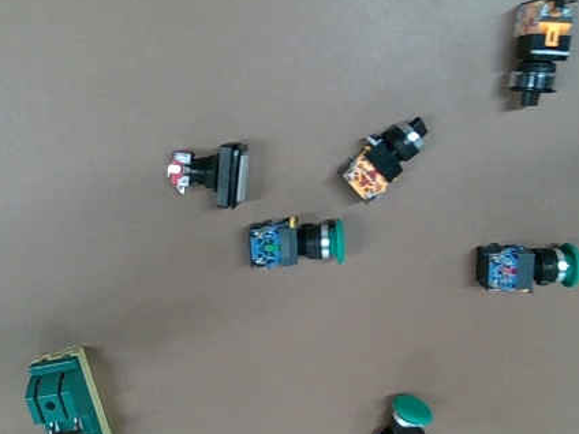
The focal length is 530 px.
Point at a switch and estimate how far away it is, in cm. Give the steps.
Pixel: (70, 407)
Edge pixels: (41, 425), (102, 405)
Span in the image = √((102 − 41)² + (425 − 405)²) = 64 px
True span ≈ 5.6 cm
Depth = focal length × true span / span in the image = 530 × 5.6 / 64 = 46.4 cm
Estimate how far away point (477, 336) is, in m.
0.49
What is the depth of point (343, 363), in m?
0.49
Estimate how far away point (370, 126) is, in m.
0.43
